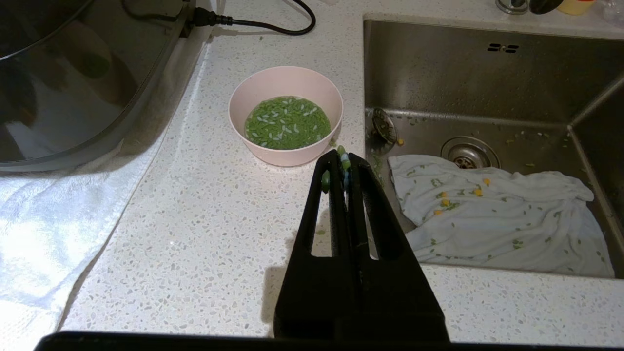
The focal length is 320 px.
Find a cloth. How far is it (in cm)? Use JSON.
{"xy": [497, 210], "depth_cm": 55.5}
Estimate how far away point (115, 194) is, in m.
0.323
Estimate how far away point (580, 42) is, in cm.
52.6
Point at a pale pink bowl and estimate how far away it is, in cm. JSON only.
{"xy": [285, 114], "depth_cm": 37.3}
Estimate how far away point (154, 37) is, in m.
0.322
